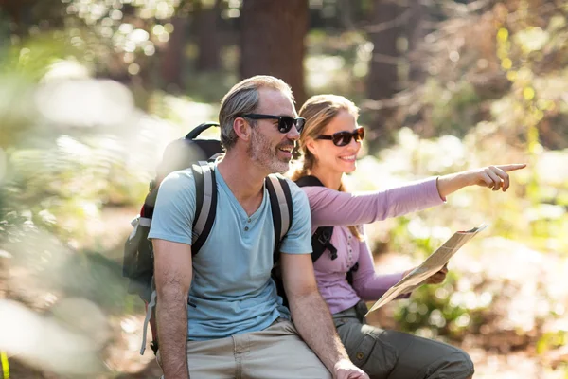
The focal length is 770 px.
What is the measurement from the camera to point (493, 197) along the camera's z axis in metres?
9.24

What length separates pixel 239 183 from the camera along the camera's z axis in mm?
3297

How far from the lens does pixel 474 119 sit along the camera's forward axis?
52.0 ft

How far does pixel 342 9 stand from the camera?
17.4 metres

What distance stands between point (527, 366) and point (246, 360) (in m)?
3.77

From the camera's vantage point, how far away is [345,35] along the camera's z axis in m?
18.2

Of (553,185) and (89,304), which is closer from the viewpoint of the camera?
(89,304)

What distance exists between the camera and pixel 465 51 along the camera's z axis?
11.0 m

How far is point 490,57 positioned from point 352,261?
6659 mm

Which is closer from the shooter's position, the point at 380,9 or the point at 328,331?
the point at 328,331

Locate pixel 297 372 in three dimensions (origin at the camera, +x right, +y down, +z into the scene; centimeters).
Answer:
(6, 77, 323)

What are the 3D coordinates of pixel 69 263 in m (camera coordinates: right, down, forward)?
(-0.97, 0.34, 3.48)

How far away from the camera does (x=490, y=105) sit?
10906mm

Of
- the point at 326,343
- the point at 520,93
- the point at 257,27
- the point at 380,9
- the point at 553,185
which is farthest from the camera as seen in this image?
the point at 380,9

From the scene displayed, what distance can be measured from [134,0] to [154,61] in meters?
11.0

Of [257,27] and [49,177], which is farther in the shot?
[257,27]

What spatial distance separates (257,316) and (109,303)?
0.77m

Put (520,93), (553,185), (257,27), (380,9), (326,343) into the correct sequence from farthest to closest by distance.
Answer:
(380,9) → (553,185) → (520,93) → (257,27) → (326,343)

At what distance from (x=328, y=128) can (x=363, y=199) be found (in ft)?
1.41

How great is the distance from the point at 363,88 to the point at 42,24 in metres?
16.6

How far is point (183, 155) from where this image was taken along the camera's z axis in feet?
11.5

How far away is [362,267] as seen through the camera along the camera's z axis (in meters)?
3.95

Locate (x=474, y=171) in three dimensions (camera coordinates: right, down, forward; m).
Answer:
(0.85, -0.08, 3.41)
